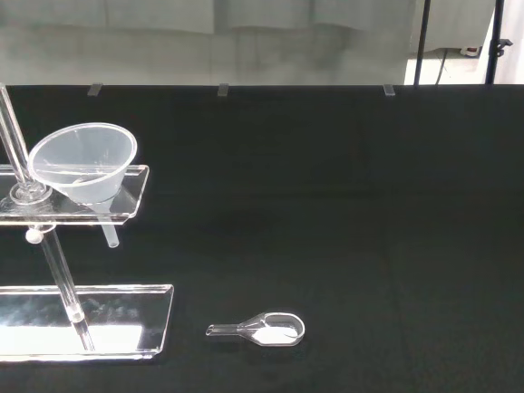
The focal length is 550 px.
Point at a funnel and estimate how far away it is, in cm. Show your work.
Location: (82, 160)
Edges: (63, 194), (98, 123)
Size in the image = √((98 - 63)² + (194 - 123)²) = 79 px
Physical size ≈ 7.1 cm
Depth = focal length × physical size / size in the image = 550 × 7.1 / 79 = 49.4 cm
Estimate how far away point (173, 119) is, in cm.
94.7
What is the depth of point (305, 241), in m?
0.724
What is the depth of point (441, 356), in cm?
59.3
